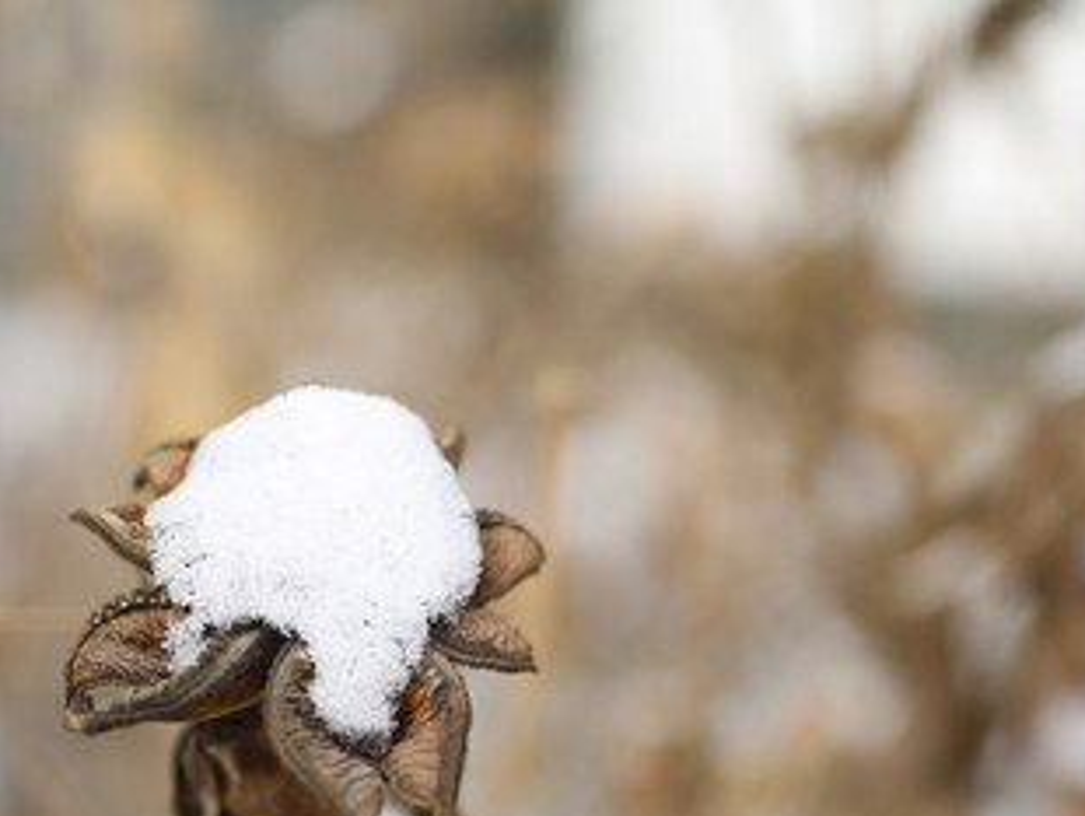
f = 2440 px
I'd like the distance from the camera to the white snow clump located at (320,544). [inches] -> 8.0
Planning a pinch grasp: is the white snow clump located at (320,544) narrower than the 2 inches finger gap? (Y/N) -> Y.
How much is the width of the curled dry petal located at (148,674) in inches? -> 0.4
